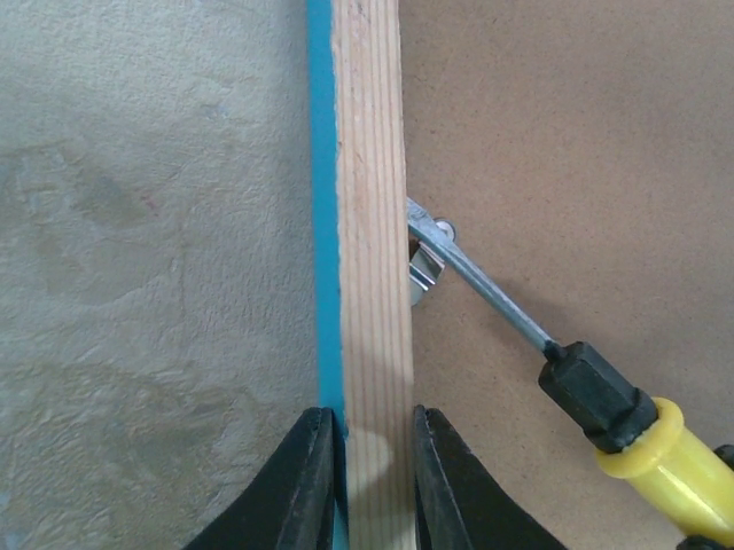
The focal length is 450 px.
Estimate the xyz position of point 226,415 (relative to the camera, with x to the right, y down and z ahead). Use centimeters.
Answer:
(-3.1, 3.0, 9.6)

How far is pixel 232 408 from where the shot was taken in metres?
0.097

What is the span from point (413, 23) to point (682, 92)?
89mm

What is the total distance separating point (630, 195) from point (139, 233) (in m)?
0.126

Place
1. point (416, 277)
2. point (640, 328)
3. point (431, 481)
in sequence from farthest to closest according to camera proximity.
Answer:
point (640, 328) > point (416, 277) > point (431, 481)

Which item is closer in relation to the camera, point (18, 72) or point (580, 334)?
point (18, 72)

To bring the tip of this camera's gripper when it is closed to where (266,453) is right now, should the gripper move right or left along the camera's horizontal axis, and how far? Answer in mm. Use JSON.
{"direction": "left", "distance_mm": 24}

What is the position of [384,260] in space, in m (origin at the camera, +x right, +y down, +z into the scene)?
(0.003, -0.003, 0.088)

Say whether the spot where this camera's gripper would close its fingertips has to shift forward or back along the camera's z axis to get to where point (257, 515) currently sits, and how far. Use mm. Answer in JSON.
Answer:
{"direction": "back", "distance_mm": 39}

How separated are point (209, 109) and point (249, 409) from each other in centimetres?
6.6

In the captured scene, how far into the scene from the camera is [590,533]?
4.69 inches

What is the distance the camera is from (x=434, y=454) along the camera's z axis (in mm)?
72

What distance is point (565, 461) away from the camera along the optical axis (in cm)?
11.6

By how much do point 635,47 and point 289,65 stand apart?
0.099 m

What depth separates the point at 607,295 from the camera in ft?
0.397

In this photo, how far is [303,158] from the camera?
0.339 feet

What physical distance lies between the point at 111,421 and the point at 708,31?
7.66 inches

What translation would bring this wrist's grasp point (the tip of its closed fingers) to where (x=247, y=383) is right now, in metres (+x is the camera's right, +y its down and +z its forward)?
(-0.028, -0.010, 0.003)

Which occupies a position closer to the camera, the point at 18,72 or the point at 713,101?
the point at 18,72

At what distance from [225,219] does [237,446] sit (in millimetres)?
49

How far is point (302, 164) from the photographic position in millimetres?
103

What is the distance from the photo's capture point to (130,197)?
0.091 meters

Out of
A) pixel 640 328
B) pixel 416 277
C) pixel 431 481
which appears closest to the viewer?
pixel 431 481

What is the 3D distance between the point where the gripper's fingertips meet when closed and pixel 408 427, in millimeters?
12

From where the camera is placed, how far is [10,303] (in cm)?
8.3

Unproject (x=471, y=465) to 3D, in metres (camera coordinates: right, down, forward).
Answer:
(0.016, 0.028, 0.067)

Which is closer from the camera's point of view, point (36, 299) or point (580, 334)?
point (36, 299)
